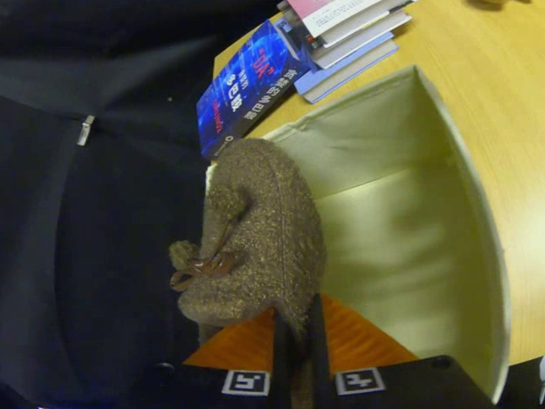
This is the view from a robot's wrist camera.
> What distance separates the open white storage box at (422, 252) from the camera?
approximately 26.4 cm
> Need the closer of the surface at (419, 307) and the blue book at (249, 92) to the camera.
the surface at (419, 307)
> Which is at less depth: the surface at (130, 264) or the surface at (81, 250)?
the surface at (81, 250)
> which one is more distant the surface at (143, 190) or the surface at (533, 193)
the surface at (143, 190)
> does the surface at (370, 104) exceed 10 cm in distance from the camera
yes
